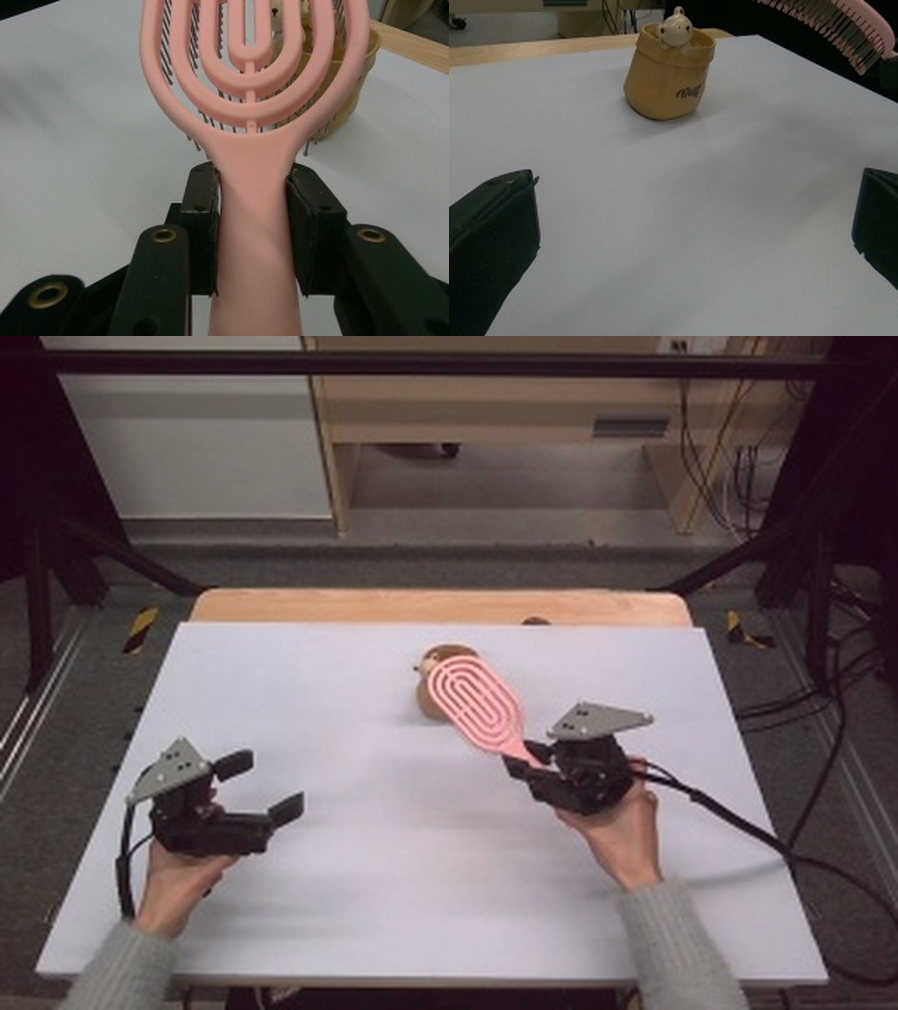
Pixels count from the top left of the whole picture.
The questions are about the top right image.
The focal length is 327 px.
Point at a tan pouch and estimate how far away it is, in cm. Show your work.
Position in the image: (668, 74)
Endpoints: (654, 119), (685, 15)
Size in pixels = sqrt((685 - 654)**2 + (119 - 15)**2) = 109 px
True size ~ 9.9 cm
Distance = focal length * true size / size in pixels = 327 * 9.9 / 109 = 29.7 cm
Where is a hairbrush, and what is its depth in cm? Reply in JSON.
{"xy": [822, 18], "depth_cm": 23.5}
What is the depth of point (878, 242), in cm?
8.2
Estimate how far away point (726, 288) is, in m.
0.199
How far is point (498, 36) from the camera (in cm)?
182.4
